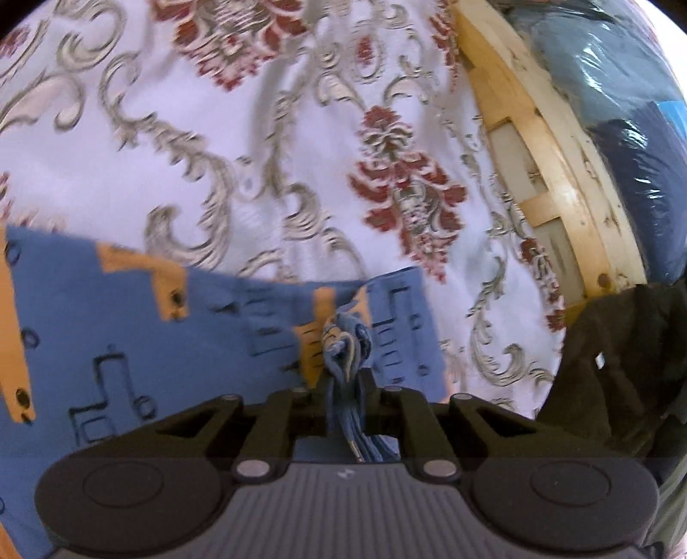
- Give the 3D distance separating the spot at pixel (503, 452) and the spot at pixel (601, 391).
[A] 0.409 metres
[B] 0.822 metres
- A
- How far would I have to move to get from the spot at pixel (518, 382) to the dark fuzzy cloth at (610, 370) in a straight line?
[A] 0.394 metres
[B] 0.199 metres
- B
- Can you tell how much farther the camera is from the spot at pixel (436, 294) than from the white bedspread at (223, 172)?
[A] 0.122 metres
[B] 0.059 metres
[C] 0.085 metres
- A
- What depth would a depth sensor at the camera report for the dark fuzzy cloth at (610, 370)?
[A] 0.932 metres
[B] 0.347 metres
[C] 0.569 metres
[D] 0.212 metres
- B
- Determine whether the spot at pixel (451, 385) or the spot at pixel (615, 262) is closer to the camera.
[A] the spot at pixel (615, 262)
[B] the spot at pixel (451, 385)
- B
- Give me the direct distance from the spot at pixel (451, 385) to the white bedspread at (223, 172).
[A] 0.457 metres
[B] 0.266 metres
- B
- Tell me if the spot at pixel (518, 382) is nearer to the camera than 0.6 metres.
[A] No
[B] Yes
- B
